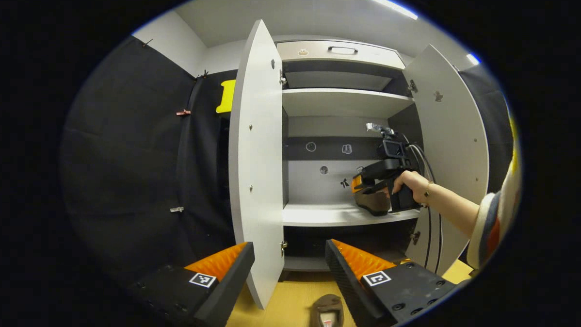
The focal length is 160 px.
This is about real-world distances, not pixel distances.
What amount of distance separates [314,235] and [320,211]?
0.232 m

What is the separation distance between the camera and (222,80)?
973mm

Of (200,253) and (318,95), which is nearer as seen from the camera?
(318,95)

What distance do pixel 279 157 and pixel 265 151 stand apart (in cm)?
12.2

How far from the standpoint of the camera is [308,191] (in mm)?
696

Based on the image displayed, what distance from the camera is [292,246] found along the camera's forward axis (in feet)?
1.790

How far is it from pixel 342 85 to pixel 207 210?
1.186 meters

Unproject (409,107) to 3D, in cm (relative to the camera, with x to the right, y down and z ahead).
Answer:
(45.5, -25.2, 43.1)

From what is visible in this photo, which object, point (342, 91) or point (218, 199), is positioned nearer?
point (342, 91)

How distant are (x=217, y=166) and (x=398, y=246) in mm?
1119

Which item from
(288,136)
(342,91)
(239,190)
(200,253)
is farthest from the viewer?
(200,253)

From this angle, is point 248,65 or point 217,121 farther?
point 217,121

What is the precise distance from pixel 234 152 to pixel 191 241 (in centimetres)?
112.4

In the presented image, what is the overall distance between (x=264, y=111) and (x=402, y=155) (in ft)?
1.057

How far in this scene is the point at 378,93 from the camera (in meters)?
0.431

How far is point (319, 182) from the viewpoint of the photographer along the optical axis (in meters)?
0.688

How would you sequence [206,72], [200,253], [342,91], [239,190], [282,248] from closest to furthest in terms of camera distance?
[239,190]
[282,248]
[342,91]
[200,253]
[206,72]

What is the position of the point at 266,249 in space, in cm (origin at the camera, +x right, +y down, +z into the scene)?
(-4.8, 19.5, 26.4)

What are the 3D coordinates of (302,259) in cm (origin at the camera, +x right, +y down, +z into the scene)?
(4.4, 38.0, 44.4)

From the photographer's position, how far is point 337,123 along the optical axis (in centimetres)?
68.2

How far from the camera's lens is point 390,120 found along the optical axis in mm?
611

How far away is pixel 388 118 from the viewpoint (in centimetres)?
61.9

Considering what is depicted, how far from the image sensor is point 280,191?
412 mm
